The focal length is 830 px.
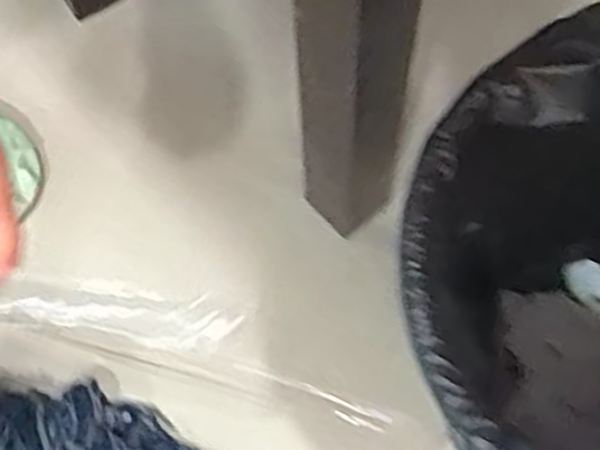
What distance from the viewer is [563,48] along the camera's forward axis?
40.3 centimetres

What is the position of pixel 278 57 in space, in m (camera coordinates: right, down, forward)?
(-0.019, -0.152, 0.739)

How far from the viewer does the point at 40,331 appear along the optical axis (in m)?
0.646

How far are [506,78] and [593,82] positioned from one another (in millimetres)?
56

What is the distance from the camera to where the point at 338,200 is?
2.016ft

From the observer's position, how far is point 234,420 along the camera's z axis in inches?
24.29

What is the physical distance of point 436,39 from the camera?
2.391 ft

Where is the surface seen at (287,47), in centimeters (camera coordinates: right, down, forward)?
(-1.1, -16.1, 73.8)

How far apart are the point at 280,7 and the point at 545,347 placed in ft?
1.240

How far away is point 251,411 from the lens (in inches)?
24.39

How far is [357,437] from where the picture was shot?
608mm

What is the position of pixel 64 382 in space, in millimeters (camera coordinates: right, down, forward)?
(-170, 113, 618)

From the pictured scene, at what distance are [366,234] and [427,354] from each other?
1.079 ft

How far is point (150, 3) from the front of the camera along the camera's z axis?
0.767 metres

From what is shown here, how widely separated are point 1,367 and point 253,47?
339mm

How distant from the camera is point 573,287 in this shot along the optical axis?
1.983ft
